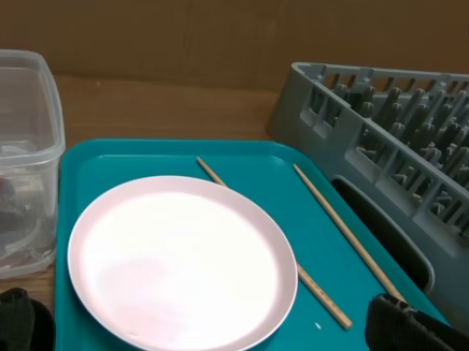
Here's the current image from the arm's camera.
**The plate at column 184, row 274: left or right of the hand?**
left

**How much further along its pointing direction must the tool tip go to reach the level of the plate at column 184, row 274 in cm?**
15.4

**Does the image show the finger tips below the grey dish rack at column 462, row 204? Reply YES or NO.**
YES.

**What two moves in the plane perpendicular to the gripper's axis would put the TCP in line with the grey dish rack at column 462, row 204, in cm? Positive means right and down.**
(22.1, 7.2)

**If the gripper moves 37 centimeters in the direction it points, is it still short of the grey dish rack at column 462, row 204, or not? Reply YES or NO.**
NO.

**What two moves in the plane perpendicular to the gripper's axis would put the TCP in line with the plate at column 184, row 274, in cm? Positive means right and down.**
(-1.3, 12.0)

